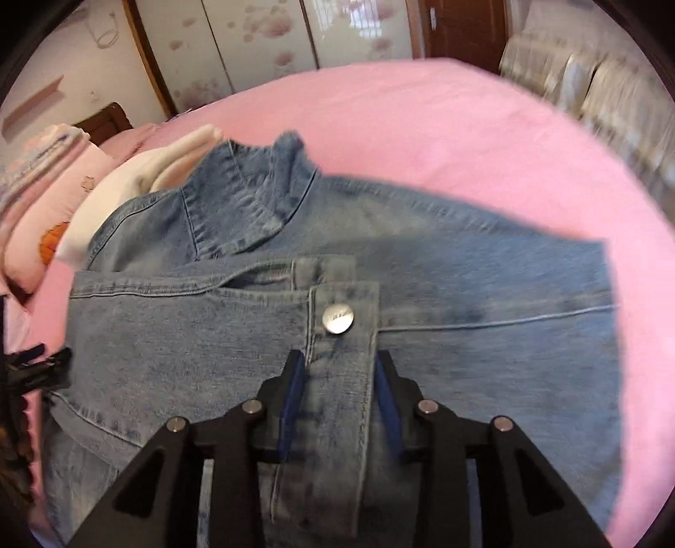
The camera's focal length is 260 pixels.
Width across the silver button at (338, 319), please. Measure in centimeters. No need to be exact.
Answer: I'd say 2 cm.
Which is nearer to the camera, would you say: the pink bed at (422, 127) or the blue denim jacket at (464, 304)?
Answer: The blue denim jacket is nearer the lens.
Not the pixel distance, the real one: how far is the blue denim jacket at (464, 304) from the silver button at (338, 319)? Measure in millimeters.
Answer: ~77 mm
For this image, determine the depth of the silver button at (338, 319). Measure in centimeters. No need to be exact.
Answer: Roughly 14 cm.
